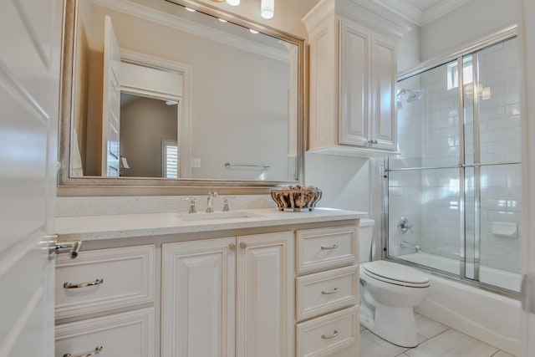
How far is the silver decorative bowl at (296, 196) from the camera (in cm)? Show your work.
Endpoints: (270, 195), (322, 195)
Real size: about 32.5 cm
Apparent size = 322 - 270 = 52 px
Focal length: about 250 px
Depth = focal length * real size / apparent size = 250 * 32.5 / 52 = 156.2 cm
